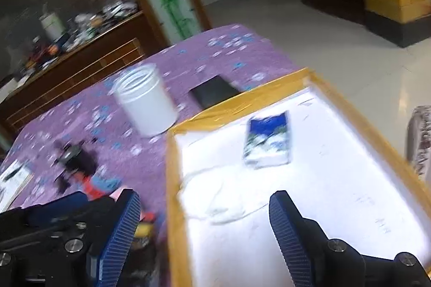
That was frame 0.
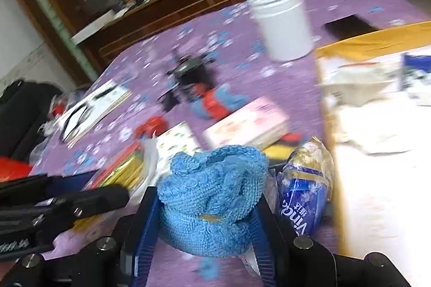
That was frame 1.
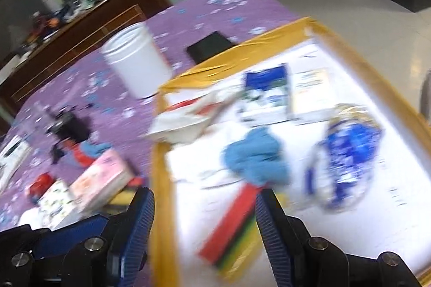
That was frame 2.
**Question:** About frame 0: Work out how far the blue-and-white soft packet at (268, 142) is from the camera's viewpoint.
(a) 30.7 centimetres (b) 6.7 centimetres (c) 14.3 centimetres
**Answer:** a

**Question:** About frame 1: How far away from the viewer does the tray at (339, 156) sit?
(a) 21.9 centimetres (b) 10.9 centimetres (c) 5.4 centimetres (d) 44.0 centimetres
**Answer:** a

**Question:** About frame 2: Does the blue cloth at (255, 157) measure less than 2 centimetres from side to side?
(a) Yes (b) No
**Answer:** b

